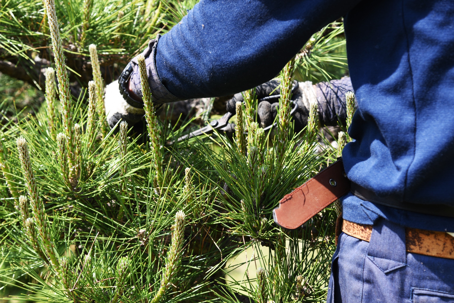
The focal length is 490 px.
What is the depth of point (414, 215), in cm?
67.6
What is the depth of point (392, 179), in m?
0.658
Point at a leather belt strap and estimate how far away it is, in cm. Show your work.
Location: (312, 197)
Edge pixels: (276, 222), (344, 172)
Size in the image = √((344 − 276)² + (222 − 172)²) = 84 px
Actual size ≈ 13.0 cm
Depth = focal length × actual size / size in the image = 490 × 13.0 / 84 = 75.8 cm
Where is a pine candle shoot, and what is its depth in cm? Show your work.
Location: (36, 202)
Edge pixels: (18, 138), (58, 273)
Size in the image = √((58 − 18)² + (273 − 138)²) = 141 px
Actual size ≈ 22.0 cm
Depth = focal length × actual size / size in the image = 490 × 22.0 / 141 = 76.5 cm
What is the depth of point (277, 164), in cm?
86.0
